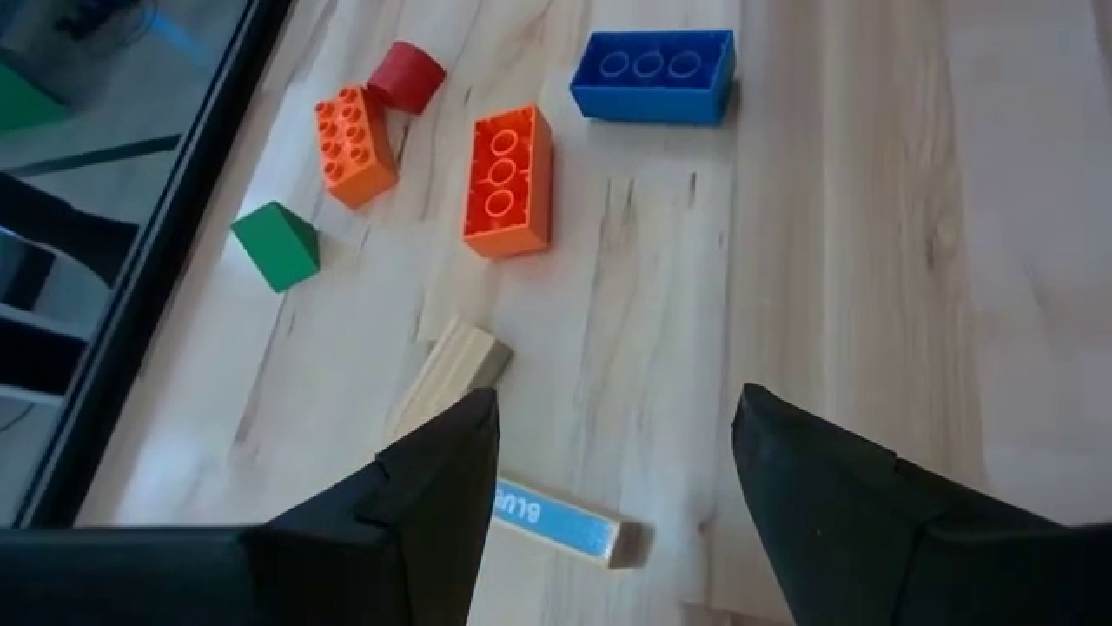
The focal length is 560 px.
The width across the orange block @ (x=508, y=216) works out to 0.036 meters.
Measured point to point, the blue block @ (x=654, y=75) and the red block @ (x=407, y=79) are 0.144 meters apart.
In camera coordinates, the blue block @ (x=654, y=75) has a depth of 0.235 meters.
